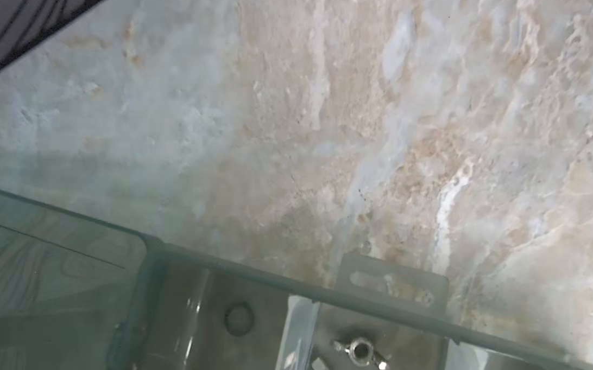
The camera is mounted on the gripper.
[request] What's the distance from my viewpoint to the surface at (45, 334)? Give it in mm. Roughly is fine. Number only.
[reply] 217
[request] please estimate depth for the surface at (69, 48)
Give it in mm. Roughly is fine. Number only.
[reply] 253
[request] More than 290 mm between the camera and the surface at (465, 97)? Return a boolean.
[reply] false
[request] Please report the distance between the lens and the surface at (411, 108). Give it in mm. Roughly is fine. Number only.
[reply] 186
